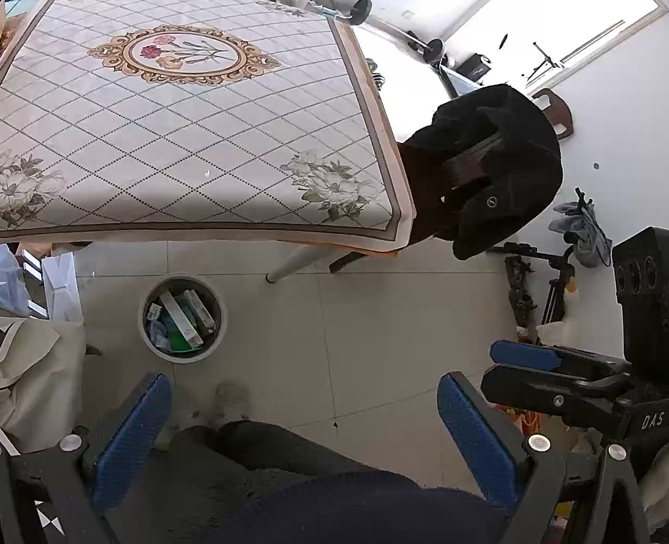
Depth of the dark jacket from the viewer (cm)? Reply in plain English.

I'd estimate 98.7 centimetres.

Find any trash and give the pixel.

x=180, y=319

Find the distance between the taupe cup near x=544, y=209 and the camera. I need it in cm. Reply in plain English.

I can't see the taupe cup here.

